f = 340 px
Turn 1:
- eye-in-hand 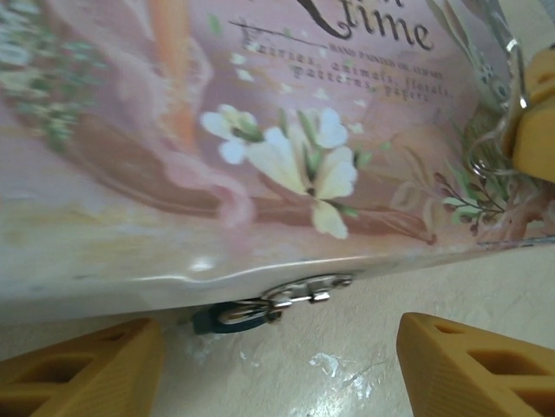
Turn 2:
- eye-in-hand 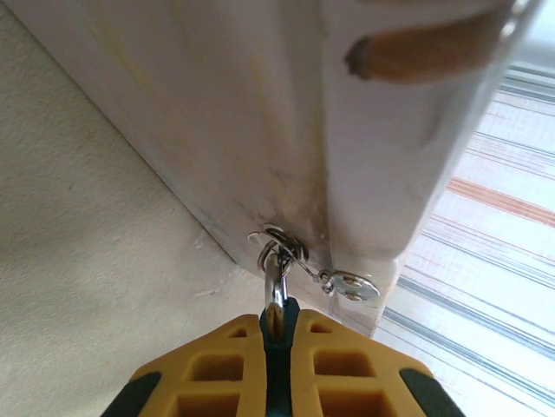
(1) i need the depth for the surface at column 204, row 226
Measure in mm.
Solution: approximately 148 mm
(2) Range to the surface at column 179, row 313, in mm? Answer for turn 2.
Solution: approximately 173 mm
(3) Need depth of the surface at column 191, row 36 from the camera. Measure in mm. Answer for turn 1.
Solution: approximately 70 mm
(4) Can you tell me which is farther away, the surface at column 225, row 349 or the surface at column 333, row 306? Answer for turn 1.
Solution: the surface at column 333, row 306
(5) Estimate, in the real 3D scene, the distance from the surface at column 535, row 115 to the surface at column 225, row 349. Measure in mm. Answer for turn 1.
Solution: approximately 126 mm
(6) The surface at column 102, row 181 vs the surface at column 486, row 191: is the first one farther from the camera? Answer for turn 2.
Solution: nope
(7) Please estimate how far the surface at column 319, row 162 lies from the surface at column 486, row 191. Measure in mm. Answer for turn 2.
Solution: approximately 739 mm
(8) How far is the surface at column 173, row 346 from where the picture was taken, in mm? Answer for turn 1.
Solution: approximately 127 mm
